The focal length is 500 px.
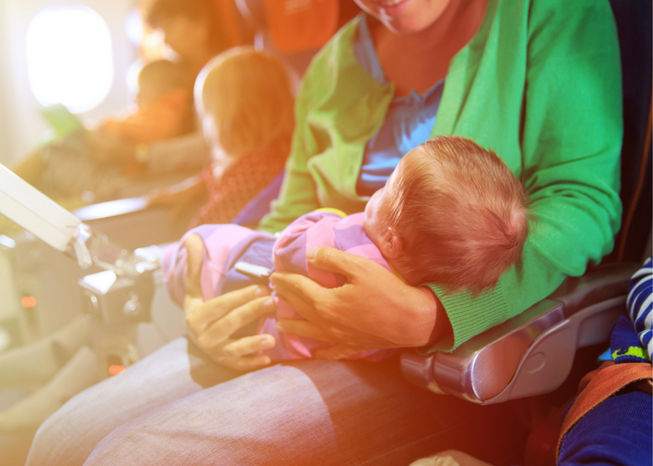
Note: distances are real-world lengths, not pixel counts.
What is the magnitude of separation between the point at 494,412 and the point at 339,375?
0.20 metres

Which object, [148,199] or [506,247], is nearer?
[506,247]

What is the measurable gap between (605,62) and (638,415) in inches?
15.0

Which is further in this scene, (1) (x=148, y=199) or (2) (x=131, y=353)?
(1) (x=148, y=199)

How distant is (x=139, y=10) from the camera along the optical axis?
182 cm

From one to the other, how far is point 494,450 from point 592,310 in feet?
0.70

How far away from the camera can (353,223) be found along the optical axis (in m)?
0.59

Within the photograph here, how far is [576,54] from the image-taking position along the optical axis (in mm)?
569

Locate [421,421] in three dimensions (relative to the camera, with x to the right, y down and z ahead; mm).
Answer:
(112, 223, 589)

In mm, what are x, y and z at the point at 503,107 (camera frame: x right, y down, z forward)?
(210, -149, 592)

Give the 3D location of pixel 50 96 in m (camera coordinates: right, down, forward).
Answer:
(-1.37, -0.67, 2.47)

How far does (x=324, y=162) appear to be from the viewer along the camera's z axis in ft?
2.48

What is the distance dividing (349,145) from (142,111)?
1.22m

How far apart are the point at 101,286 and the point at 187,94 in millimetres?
1206

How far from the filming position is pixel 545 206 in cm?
56

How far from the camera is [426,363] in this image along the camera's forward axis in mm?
523

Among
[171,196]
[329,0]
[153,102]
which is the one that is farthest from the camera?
[153,102]

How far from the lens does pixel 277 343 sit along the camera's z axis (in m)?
0.63

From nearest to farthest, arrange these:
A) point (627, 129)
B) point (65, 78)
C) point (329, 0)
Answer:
point (627, 129) < point (329, 0) < point (65, 78)

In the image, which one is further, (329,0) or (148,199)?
(148,199)

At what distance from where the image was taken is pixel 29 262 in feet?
2.55

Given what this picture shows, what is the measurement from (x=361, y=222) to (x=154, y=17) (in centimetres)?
128

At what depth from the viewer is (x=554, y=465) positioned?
1.77 ft
